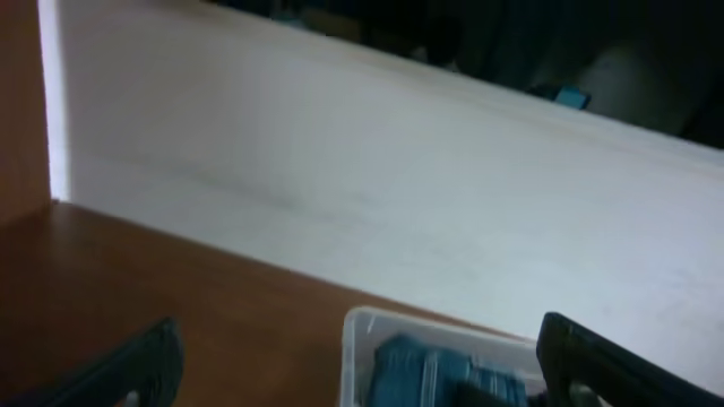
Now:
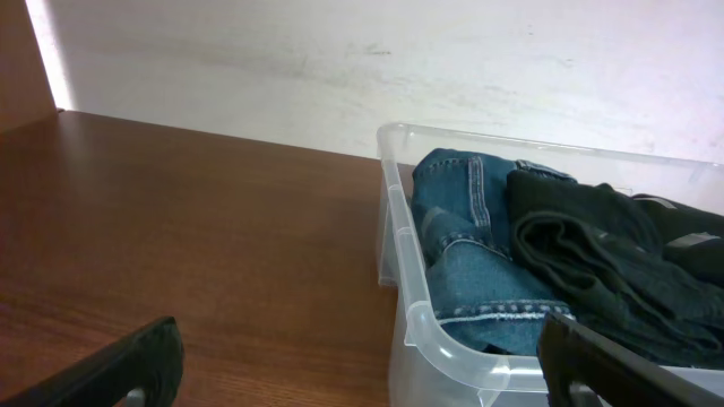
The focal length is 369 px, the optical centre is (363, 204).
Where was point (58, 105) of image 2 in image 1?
[53, 196]
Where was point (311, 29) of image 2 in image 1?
[306, 171]
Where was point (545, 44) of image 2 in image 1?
[514, 215]
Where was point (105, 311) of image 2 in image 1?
out of view
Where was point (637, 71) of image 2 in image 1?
[594, 248]
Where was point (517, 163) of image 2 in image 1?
[470, 361]
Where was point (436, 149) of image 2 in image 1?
[398, 335]
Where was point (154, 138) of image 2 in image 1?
[141, 246]
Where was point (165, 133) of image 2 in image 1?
[153, 240]
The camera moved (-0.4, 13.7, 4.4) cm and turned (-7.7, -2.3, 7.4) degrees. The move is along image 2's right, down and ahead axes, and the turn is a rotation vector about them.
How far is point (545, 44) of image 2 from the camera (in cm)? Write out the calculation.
Same point in image 1: (514, 215)
Lens distortion: small
With the camera's turn undone = (514, 215) rotated by (7.7, 2.3, -7.4) degrees = (530, 144)
Parallax in y = 144 - 44 = 100 px
Pixels from centre = 144 - 204 = -60 px
Depth = (focal length * move down - pixels from centre * move ahead) / parallax = (369 * 13.7 - (-60) * 4.4) / 100 = (5055.3 - (-264)) / 100 = 5319.3 / 100 = 53.2 cm
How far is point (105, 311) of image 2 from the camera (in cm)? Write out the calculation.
Same point in image 1: out of view, so can't triangulate
Estimated depth ≈ 29.2 cm
